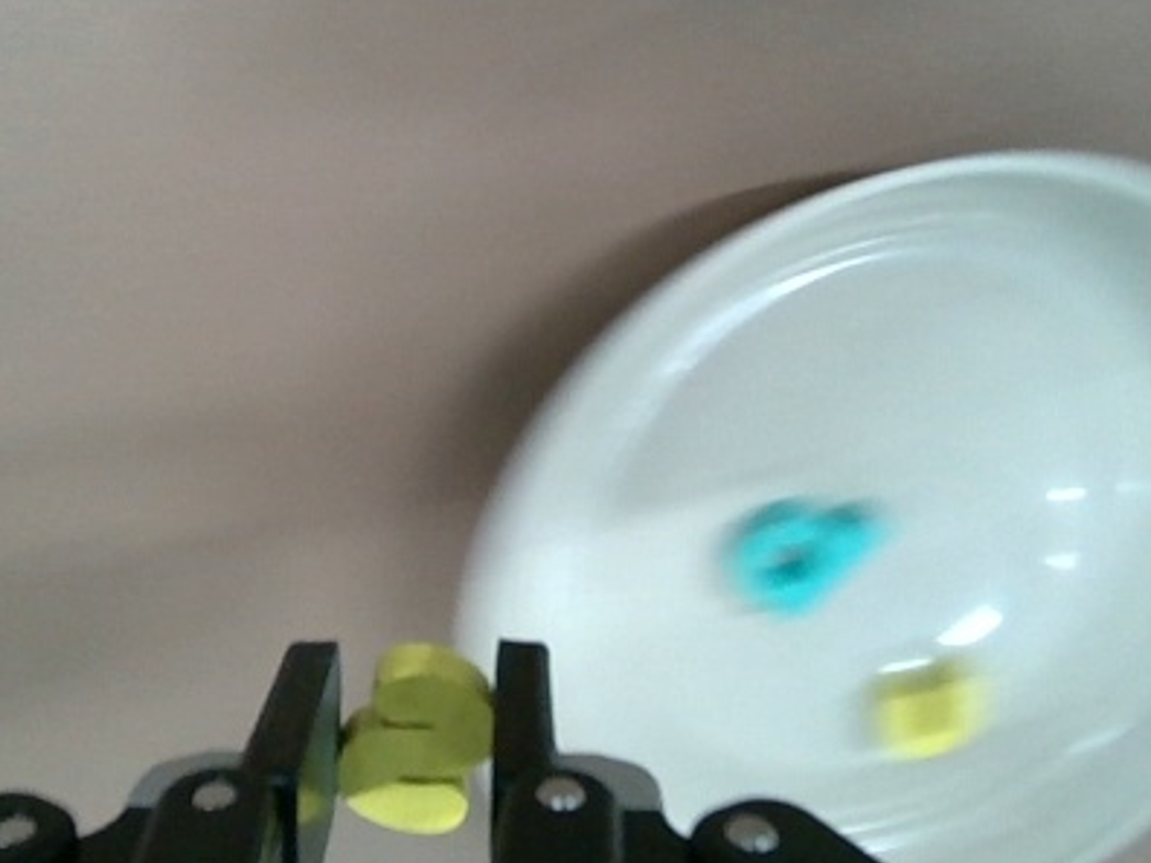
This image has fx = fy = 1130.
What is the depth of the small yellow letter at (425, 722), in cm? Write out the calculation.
Real size ≈ 2.6 cm
Edges: (381, 826), (455, 652)
Size in pixels = √((455 − 381)² + (826 − 652)²) = 189 px
Distance from the camera = focal length × real size / size in pixels = 1130 × 2.6 / 189 = 15.5 cm
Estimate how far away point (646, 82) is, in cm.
21.9
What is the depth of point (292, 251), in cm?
22.0
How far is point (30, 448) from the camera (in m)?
0.226
